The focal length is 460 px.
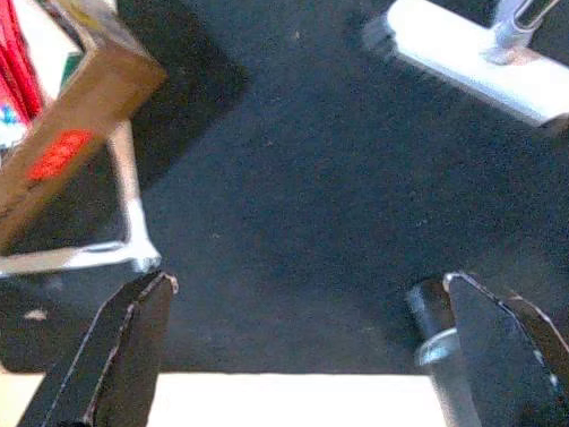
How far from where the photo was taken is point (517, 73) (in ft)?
1.714

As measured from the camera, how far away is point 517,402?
8.0 cm

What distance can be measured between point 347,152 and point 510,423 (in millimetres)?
569

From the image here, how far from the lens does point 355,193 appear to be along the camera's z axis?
0.640 m

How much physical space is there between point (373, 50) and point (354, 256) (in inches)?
11.01

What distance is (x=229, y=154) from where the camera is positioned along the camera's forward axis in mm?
665

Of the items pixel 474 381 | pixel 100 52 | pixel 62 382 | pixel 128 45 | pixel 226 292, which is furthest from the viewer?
pixel 226 292

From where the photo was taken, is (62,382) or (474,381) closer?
(62,382)

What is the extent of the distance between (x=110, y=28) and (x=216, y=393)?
0.542 m

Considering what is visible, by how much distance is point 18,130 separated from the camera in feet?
1.900

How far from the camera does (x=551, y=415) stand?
0.233 ft

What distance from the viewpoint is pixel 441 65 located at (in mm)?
549

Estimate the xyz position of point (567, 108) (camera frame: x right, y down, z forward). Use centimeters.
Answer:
(31.6, -11.8, 51.7)

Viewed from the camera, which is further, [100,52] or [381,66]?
[381,66]

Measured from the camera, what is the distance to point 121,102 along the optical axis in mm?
628

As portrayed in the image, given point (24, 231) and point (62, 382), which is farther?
point (24, 231)

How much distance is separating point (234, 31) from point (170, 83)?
0.118 meters

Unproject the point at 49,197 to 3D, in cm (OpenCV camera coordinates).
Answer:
(-36.4, -2.5, 70.8)

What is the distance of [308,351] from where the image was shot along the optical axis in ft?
2.215

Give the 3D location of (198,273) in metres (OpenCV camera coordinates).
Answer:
(-0.130, 0.090, 0.691)

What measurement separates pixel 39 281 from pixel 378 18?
2.146 ft

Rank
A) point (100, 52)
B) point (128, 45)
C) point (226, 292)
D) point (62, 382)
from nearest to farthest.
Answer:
point (62, 382) < point (100, 52) < point (128, 45) < point (226, 292)

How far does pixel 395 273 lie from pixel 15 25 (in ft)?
1.832
